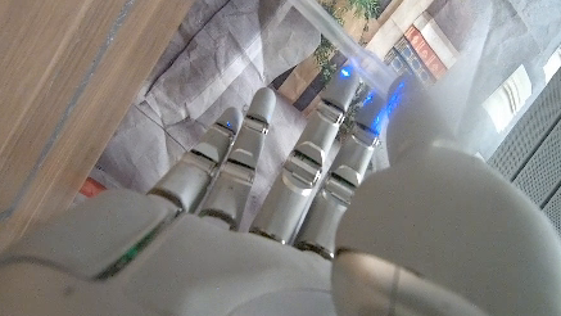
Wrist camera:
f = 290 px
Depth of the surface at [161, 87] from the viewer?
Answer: 64.4 centimeters
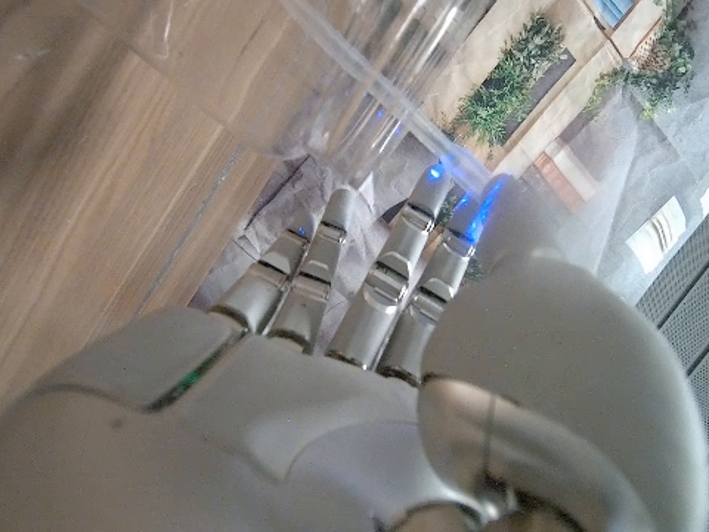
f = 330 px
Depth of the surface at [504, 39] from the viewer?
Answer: 64.4 centimeters
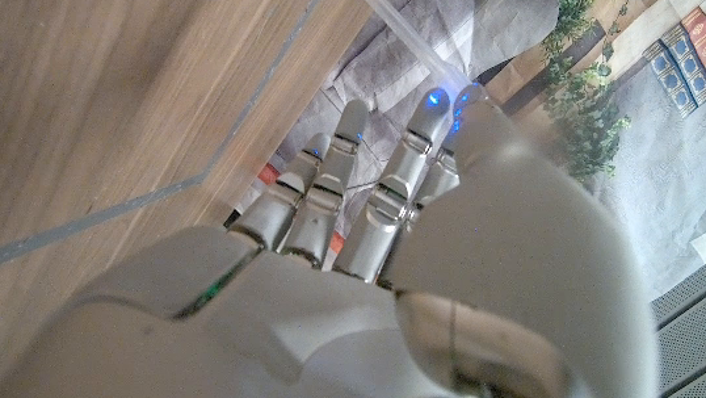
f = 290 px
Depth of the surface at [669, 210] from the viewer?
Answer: 55.6 centimeters
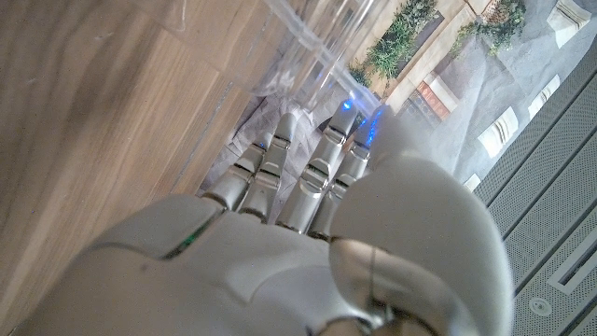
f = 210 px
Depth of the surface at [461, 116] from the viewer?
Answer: 69.9 centimeters
